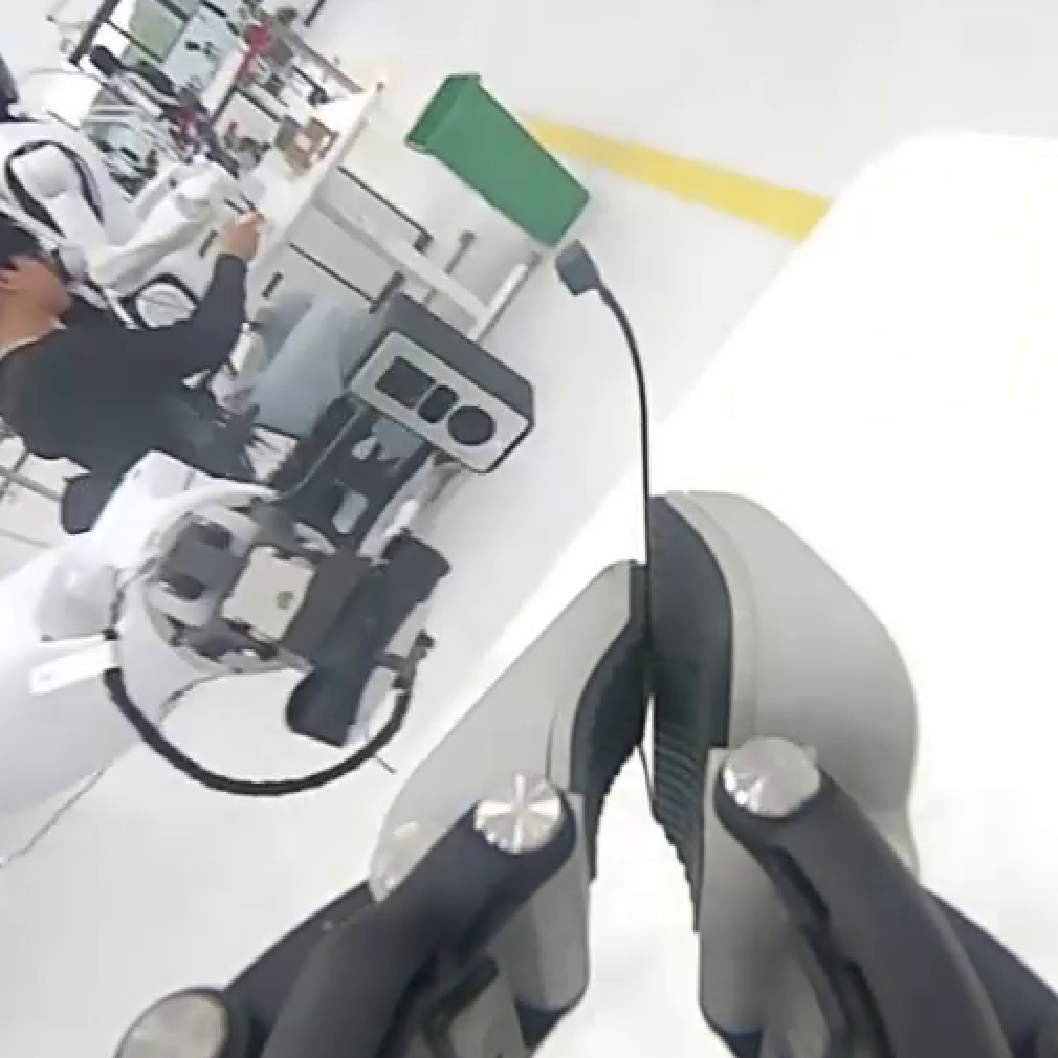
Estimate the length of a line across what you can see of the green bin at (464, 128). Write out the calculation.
Actual span ≈ 48.7 cm
Opposite edges: (430, 102), (579, 214)
Span in the image = √((579 - 430)² + (214 - 102)²) = 186 px
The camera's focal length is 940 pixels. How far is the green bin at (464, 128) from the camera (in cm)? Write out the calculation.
Depth = focal length · actual span / span in the image = 940 · 48.7 / 186 = 246.1 cm
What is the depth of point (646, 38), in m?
3.036
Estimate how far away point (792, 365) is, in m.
0.540
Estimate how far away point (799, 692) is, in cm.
9.7
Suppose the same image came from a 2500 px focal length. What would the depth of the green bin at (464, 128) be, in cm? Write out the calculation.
Depth = focal length · actual span / span in the image = 2500 · 48.7 / 186 = 654.6 cm
